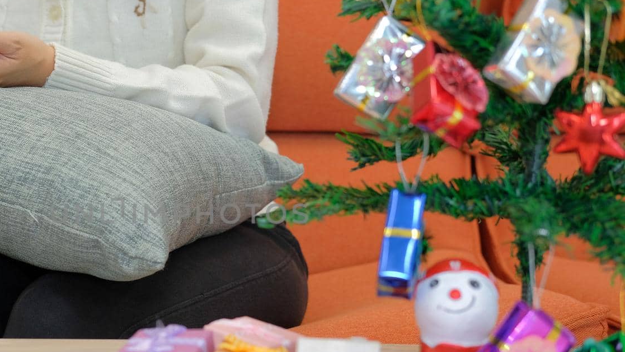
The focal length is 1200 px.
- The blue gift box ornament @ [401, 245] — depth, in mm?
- The blue gift box ornament @ [401, 245] sits 837 mm from the camera.
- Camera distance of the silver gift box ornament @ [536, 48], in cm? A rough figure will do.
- The silver gift box ornament @ [536, 48] appears at a camera distance of 82 cm.
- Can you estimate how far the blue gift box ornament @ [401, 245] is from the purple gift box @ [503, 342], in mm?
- As the crow flies, the purple gift box @ [503, 342] to the blue gift box ornament @ [401, 245] is 95 mm.
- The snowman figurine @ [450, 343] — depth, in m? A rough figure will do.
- The range from the camera to the snowman figurine @ [450, 343] is 0.86 m.
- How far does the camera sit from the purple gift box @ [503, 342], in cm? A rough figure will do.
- Seen from the camera, the purple gift box @ [503, 342] lies at a depth of 82 cm.
